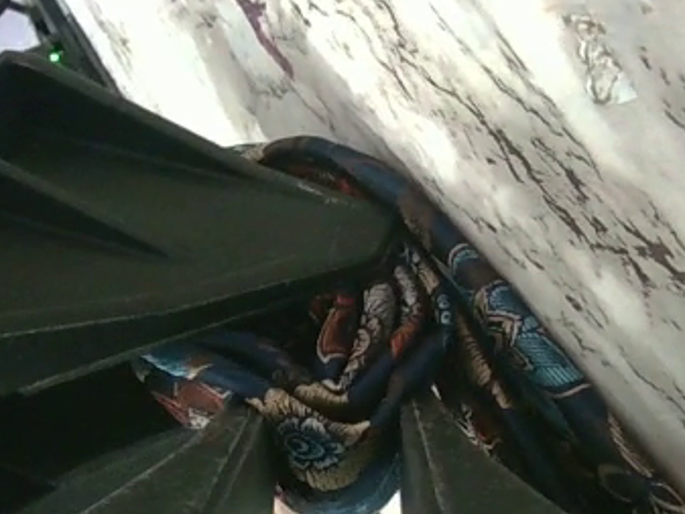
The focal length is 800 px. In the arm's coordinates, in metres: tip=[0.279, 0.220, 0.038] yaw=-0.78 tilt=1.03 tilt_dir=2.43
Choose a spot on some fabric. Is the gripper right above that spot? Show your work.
Fabric: pixel (436, 324)
Spot straight below the gripper: (461, 328)
Offset right in the image: about 0.004 m
Offset up in the image: about 0.015 m
Image right, in the arm's axes = (cos(yaw), sin(yaw)) = (cos(-0.78), sin(-0.78)) = (0.711, -0.703)
Image up, in the arm's axes = (-sin(yaw), cos(yaw)) = (0.703, 0.711)
Move = offset right * image right + offset up * image up = 0.004 * (0.711, -0.703) + 0.015 * (0.703, 0.711) = (0.013, 0.008) m
New position = tip + move = (0.279, 0.220) + (0.013, 0.008) = (0.292, 0.228) m
Distance to move = sqrt(0.013^2 + 0.008^2) = 0.015 m
Lined up (within 0.02 m)? 0.015 < 0.02, so yes
